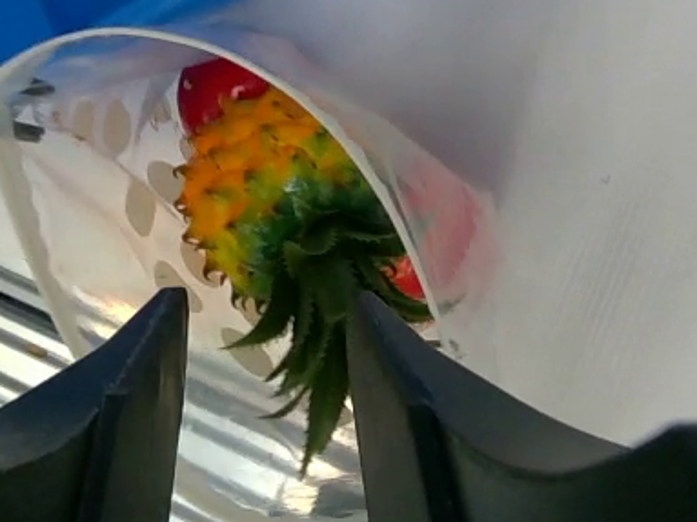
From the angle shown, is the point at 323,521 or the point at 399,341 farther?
the point at 323,521

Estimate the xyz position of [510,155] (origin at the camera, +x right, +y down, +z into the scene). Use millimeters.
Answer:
(97, -65, 441)

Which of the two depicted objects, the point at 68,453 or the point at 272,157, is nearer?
the point at 68,453

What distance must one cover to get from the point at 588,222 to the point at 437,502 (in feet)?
1.309

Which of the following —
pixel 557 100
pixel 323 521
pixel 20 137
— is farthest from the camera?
pixel 323 521

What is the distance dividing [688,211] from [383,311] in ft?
1.199

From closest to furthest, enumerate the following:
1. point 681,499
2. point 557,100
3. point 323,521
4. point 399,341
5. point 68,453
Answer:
point 681,499 < point 68,453 < point 399,341 < point 557,100 < point 323,521

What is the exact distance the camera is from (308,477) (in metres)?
0.477

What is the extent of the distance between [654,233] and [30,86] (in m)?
0.361

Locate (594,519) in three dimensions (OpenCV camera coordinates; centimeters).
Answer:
(1.4, 1.5, 4.4)

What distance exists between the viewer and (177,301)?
0.432 ft

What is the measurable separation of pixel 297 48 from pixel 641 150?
21.6 centimetres

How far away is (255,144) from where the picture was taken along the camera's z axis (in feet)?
0.990

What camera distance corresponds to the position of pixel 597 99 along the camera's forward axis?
17.02 inches

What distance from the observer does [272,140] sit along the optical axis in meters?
0.300

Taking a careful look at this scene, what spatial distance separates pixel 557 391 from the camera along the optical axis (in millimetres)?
455

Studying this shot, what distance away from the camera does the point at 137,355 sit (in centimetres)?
10.0

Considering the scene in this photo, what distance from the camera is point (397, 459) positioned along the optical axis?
9.1cm

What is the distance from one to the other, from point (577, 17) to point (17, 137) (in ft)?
1.112

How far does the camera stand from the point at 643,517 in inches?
1.52

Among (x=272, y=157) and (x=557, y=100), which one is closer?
(x=272, y=157)

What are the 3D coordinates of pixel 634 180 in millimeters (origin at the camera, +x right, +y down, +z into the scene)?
(167, -48, 436)
